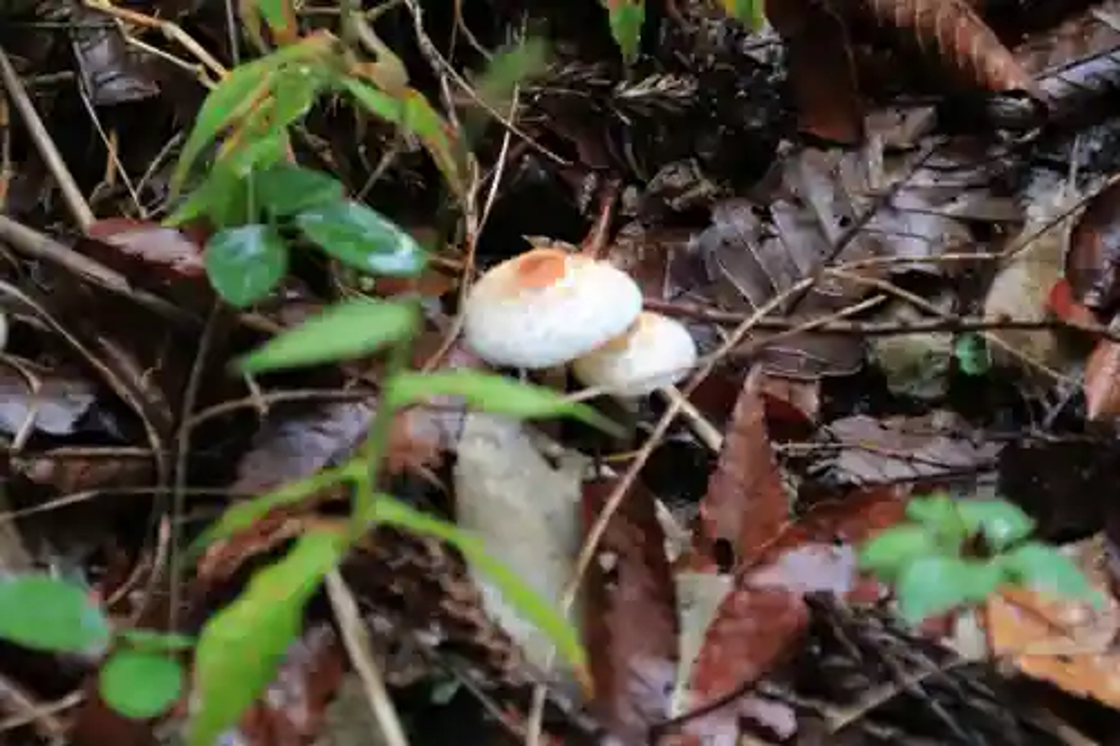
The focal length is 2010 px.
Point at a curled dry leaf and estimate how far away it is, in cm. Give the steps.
Location: (518, 518)
Opposite edges: (496, 417), (545, 666)
Apparent size = √((545 − 496)² + (666 − 417)²) = 254 px
True size ≈ 6.2 cm
Distance from the camera = focal length × true size / apparent size = 2010 × 6.2 / 254 = 49.1 cm
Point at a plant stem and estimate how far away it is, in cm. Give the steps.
Location: (379, 435)
Opposite edges: (352, 538), (415, 301)
Apparent size = √((415 − 352)² + (538 − 301)²) = 245 px
True size ≈ 4.6 cm
Distance from the camera = focal length × true size / apparent size = 2010 × 4.6 / 245 = 37.7 cm
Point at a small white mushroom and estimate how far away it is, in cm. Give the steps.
Location: (547, 308)
Opposite edges: (464, 325), (639, 292)
Apparent size = √((639 − 464)² + (325 − 292)²) = 178 px
True size ≈ 4.6 cm
Distance from the camera = focal length × true size / apparent size = 2010 × 4.6 / 178 = 51.9 cm
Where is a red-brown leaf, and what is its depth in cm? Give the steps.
Location: (630, 614)
Opposite edges: (612, 482), (637, 742)
Apparent size = √((637 − 612)² + (742 − 482)²) = 261 px
True size ≈ 5.9 cm
Distance from the camera = focal length × true size / apparent size = 2010 × 5.9 / 261 = 45.4 cm
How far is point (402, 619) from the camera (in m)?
0.455
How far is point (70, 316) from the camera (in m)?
0.541
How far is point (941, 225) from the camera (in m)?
0.640
